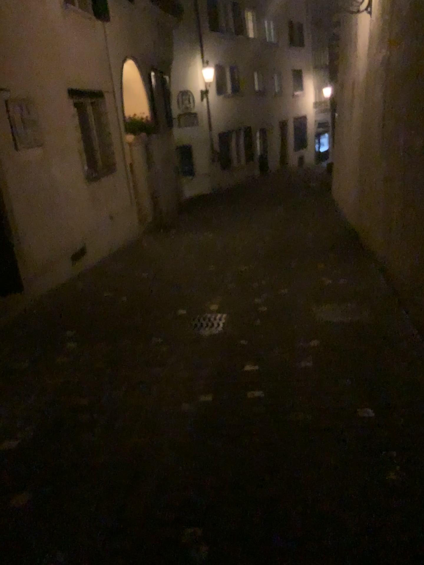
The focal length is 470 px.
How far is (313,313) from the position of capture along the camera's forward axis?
4.56 metres

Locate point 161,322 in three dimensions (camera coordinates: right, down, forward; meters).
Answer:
(-0.49, 0.45, 4.66)

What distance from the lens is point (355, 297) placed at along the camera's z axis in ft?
16.1

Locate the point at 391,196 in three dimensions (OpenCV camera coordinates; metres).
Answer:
(1.81, -0.80, 4.76)

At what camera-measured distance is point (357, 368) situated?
10.8 ft

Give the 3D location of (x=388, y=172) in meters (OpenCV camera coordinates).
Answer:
(1.80, -1.05, 4.78)

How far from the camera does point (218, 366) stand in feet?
11.8

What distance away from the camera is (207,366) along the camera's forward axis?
11.8ft

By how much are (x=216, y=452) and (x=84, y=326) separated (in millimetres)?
2532

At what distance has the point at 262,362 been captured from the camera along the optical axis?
11.8ft

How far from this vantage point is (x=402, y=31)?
428 cm

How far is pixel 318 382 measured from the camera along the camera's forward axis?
3.15 m

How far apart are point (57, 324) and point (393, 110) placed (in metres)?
3.90

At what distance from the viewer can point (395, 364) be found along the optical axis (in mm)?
3271
